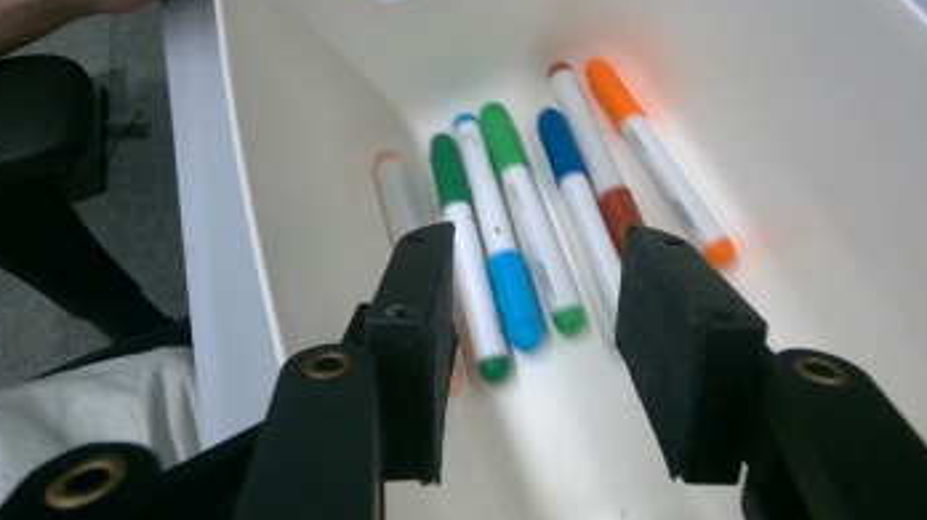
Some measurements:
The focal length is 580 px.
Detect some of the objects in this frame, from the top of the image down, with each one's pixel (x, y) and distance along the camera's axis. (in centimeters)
orange marker: [608, 89]; 31.0 cm
blue marker: [568, 166]; 29.1 cm
orange marker: [406, 209]; 28.8 cm
green marker: [470, 268]; 27.3 cm
green marker: [552, 276]; 27.0 cm
blue marker: [518, 308]; 26.2 cm

